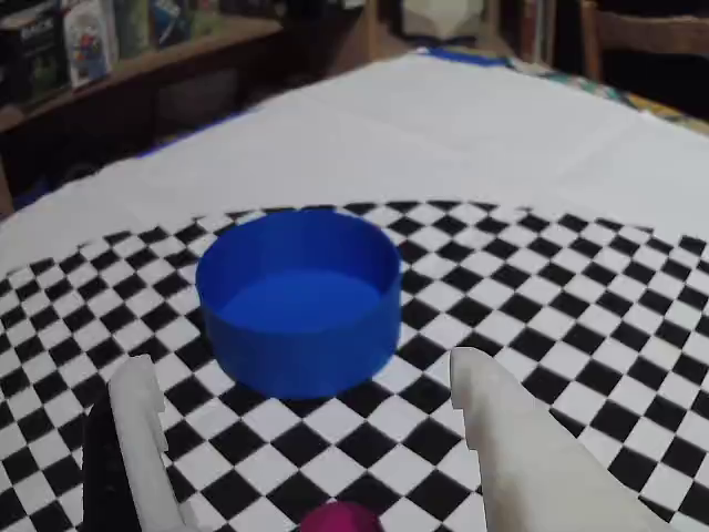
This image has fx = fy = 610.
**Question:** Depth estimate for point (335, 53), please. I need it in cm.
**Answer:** 118.8

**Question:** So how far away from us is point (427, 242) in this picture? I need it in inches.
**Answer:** 14.7

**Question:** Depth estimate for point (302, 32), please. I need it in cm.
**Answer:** 117.6

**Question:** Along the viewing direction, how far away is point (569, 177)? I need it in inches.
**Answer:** 17.6

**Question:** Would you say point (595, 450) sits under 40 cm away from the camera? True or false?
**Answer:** true

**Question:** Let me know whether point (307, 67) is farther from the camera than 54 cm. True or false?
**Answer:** true

